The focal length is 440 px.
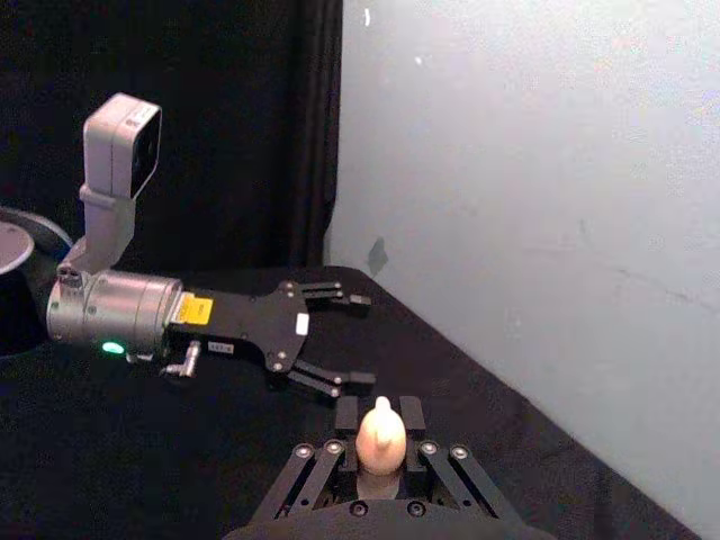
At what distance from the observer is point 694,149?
0.344 meters

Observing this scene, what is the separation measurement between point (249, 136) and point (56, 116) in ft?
1.088

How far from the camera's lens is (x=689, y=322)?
354 millimetres

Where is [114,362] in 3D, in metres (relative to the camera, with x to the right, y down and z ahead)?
(-0.262, 0.100, 0.474)

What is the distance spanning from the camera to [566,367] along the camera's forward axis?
461 mm

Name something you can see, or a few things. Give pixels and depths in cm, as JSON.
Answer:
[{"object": "spoon", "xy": [380, 439], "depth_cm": 13.3}]

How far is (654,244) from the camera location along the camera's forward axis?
1.228 ft

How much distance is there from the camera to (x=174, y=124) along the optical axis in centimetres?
83.8

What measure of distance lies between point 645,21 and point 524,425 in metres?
0.386

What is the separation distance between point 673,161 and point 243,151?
2.478 ft

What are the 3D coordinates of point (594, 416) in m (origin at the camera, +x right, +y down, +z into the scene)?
(0.234, 0.145, 0.433)

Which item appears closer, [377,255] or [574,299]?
[574,299]

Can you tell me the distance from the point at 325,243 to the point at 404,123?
0.385 m

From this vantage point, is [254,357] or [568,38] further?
[568,38]

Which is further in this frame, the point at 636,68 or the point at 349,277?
the point at 349,277

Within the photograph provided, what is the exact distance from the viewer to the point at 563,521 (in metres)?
0.346

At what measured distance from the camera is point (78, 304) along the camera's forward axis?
28.8 centimetres

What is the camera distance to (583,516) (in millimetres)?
351
